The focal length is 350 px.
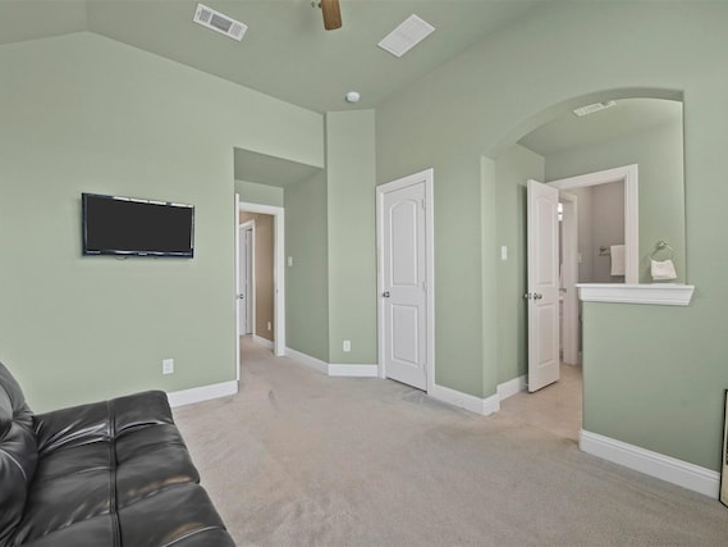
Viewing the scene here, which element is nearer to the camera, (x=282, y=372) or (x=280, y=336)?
(x=282, y=372)

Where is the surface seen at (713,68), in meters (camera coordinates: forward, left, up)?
(1.77, -1.77, 1.04)

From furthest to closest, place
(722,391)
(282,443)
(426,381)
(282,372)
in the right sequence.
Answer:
(282,372) → (426,381) → (282,443) → (722,391)

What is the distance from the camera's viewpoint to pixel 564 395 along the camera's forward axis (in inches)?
130

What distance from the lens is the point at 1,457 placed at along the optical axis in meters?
1.05

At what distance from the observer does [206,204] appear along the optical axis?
3.19m

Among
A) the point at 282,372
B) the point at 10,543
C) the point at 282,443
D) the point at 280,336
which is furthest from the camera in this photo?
the point at 280,336

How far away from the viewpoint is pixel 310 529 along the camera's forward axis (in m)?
1.55

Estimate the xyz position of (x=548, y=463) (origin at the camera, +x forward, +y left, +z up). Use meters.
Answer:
(2.10, -1.11, -1.14)

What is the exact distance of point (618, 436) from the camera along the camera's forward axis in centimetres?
209

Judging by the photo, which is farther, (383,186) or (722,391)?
(383,186)

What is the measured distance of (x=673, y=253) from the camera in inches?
134

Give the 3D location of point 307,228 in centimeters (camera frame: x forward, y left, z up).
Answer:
(432, 70, 56)

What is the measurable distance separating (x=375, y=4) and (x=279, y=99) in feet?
5.16

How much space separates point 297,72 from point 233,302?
2237 millimetres

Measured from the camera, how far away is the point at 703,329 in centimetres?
180

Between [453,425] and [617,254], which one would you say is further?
[617,254]

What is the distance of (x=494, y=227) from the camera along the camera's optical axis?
3003 mm

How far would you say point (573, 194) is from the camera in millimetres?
4398

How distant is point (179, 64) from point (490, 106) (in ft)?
8.86

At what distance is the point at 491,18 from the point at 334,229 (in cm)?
235

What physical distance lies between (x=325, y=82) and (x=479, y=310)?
101 inches

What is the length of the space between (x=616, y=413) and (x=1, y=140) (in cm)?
437
